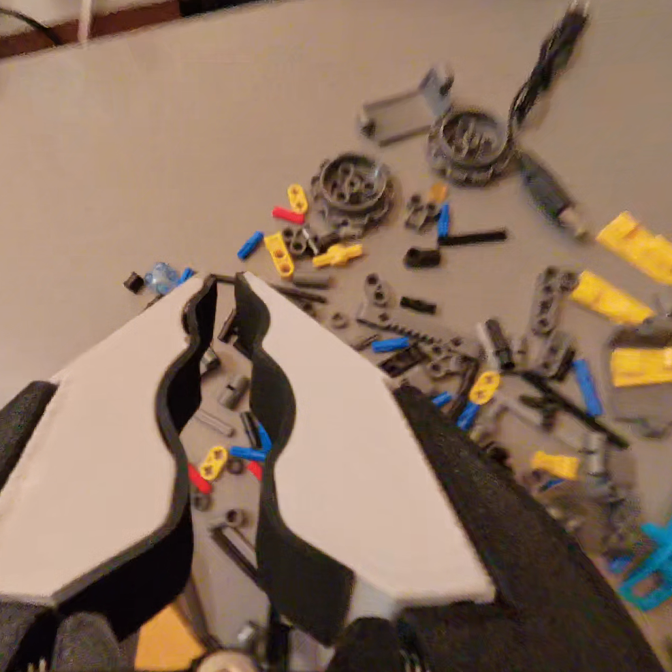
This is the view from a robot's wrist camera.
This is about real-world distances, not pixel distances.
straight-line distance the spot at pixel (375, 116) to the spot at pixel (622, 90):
12.1 cm
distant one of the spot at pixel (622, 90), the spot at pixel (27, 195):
the spot at pixel (622, 90)
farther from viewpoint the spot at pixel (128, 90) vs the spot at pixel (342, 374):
the spot at pixel (128, 90)
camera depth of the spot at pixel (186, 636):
20.7 cm
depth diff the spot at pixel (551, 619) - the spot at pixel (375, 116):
-22.2 cm
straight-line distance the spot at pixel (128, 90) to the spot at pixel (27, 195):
8.1 cm
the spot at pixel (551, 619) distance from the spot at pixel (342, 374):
4.8 cm
